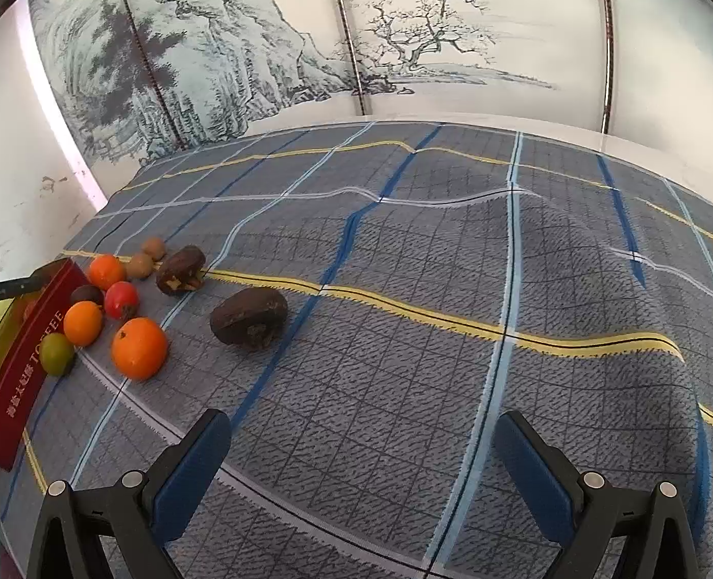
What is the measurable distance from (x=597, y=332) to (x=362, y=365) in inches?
4.59

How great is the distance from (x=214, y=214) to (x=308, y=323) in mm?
222

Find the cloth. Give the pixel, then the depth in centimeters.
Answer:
(539, 260), 15.4 centimeters

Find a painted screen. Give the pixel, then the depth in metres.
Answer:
(412,51), 0.458 metres

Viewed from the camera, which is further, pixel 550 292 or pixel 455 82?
pixel 455 82

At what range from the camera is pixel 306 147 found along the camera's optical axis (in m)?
0.385

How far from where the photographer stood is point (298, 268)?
8.29 inches

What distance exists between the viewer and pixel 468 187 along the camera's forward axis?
225mm

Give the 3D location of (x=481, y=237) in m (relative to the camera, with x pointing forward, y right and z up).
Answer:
(0.186, 0.079, 0.034)

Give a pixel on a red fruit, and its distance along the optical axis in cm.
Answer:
(121, 299), 20.7 cm

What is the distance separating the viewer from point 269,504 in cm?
11.0

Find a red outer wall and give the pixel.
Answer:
[24,367]

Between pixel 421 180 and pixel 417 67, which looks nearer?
pixel 421 180

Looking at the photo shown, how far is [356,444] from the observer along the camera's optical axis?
4.82 inches

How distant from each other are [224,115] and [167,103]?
0.180 metres

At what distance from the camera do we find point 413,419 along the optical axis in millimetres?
125

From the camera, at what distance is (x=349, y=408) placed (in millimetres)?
135

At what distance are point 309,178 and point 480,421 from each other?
0.907 feet

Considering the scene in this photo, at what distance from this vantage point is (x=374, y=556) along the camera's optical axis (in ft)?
0.287

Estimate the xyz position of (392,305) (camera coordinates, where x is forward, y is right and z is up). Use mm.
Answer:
(169, 19, -9)

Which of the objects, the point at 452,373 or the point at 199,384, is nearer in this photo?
the point at 452,373
